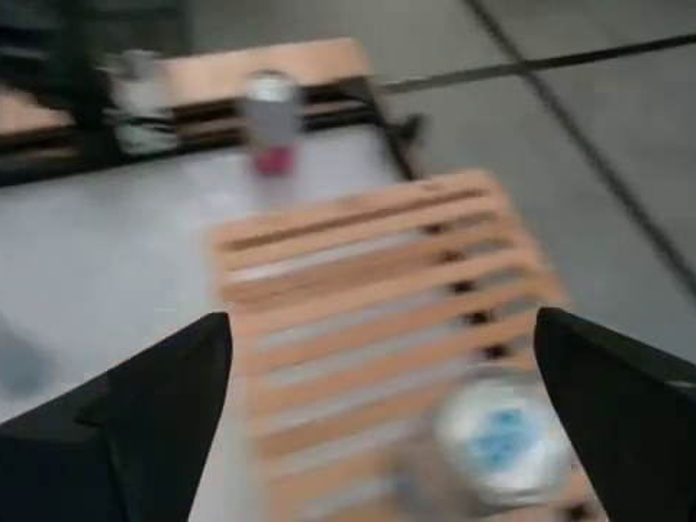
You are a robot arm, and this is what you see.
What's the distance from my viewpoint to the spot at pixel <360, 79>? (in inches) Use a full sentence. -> Seen from the camera, the spot at pixel <360, 79> lies at a depth of 27.0 inches.
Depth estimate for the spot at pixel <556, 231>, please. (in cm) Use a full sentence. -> From the viewpoint of this photo, the spot at pixel <556, 231> is 161.6 centimeters away.
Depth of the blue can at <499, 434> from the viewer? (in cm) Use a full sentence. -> The distance between the lens and the blue can at <499, 434> is 18.0 centimeters.
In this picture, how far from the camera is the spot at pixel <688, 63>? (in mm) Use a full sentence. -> Along the camera's viewing axis, the spot at pixel <688, 63> is 2216 millimeters out.
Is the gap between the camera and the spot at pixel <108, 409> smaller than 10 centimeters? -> yep
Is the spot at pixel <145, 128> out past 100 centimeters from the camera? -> nope
